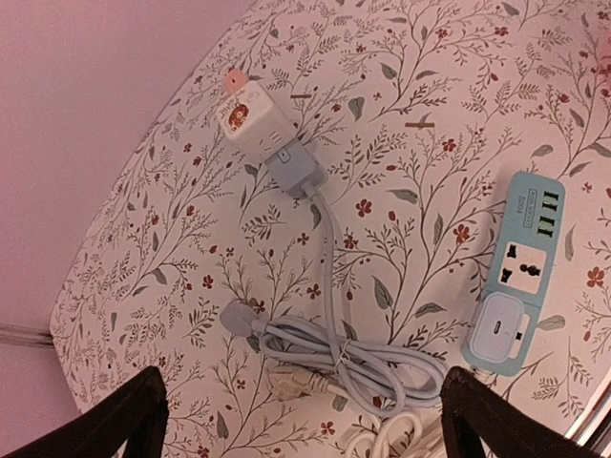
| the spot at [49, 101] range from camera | 14.8 in |
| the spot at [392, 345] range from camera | 9.6 in |
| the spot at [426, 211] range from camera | 11.1 in |
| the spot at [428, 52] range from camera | 12.9 in |
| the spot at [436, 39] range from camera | 12.9 in |
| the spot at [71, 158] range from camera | 17.8 in |
